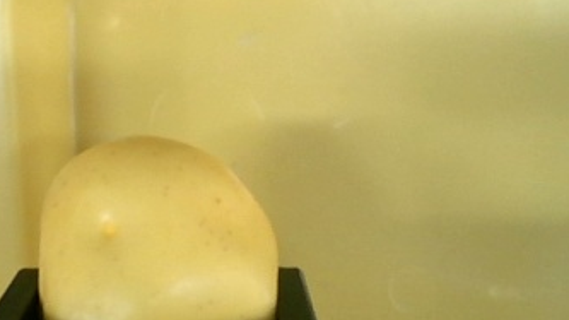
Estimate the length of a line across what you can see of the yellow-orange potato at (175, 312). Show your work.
True size ≈ 4.8 cm
Endpoints: (41, 306), (274, 317)
Size in pixels = √((274 − 41)² + (317 − 306)²) = 233 px
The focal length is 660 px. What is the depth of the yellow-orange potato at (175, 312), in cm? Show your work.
Distance from the camera = focal length × true size / size in pixels = 660 × 4.8 / 233 = 13.6 cm
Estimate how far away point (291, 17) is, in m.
0.222
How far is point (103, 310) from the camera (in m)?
0.128
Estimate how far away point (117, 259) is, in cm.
13.1
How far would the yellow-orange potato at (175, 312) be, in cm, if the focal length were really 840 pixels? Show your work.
Distance from the camera = focal length × true size / size in pixels = 840 × 4.8 / 233 = 17.3 cm
